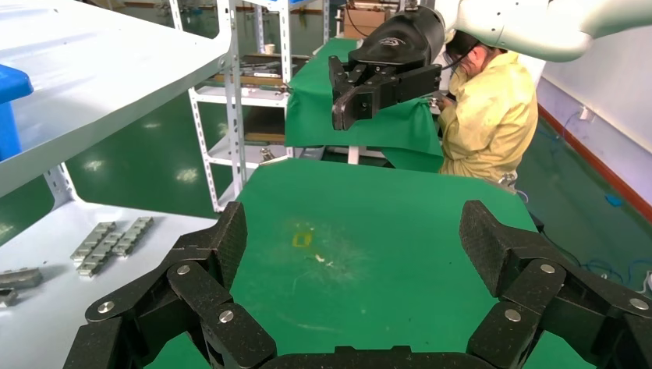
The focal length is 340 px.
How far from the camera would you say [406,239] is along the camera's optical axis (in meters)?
0.561

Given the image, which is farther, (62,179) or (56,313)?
(62,179)

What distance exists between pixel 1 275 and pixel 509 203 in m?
0.887

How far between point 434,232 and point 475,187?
18.8 cm

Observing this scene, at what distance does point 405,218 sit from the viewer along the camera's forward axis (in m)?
0.606

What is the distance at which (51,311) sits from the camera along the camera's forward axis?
505 millimetres

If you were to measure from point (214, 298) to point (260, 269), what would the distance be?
1.371 ft

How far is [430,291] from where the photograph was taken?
18.78 inches

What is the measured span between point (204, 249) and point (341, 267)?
0.405 metres

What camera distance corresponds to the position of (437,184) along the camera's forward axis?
0.700 meters

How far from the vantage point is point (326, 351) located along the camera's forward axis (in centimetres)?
39.9

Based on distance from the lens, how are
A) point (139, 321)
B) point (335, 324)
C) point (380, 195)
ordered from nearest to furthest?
1. point (139, 321)
2. point (335, 324)
3. point (380, 195)

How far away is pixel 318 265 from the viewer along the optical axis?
1.662ft

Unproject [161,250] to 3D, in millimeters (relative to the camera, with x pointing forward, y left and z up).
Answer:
(629, 307, -122)

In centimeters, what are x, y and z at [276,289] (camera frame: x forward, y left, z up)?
(47.0, 6.9, -14.5)

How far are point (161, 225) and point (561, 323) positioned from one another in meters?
0.710

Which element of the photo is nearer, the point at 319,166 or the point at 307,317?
the point at 307,317

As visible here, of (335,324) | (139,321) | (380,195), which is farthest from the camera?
(380,195)

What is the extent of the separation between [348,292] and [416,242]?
15.8cm

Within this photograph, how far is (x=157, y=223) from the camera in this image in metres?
0.687

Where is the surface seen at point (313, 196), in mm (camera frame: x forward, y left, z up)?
(648, 23, -22)

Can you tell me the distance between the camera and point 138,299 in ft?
0.315

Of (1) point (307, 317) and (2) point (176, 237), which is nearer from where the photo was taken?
(1) point (307, 317)
